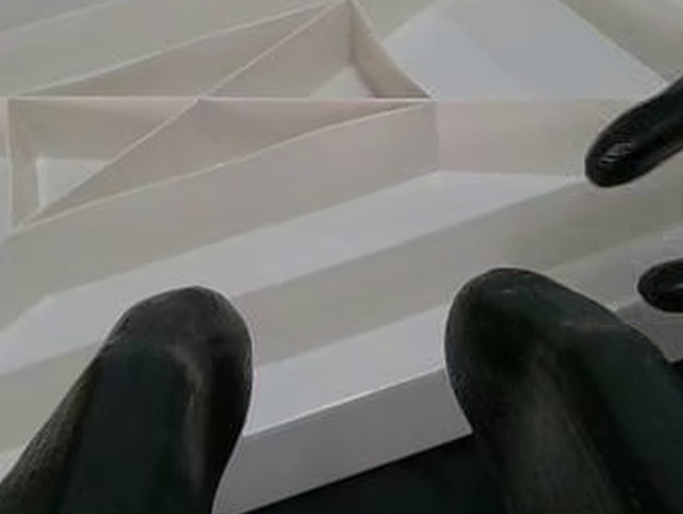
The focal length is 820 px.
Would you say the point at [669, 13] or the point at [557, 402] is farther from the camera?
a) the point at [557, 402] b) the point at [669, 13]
b
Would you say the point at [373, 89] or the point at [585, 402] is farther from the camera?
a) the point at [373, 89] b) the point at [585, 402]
a
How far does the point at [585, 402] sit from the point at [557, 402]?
0.4 cm
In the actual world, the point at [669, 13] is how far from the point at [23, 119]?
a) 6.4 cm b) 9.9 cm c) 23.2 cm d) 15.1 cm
c
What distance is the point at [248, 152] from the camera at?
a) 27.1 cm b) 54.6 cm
a
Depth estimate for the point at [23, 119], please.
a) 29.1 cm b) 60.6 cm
a
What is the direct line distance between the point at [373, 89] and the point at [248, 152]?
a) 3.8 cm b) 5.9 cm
b
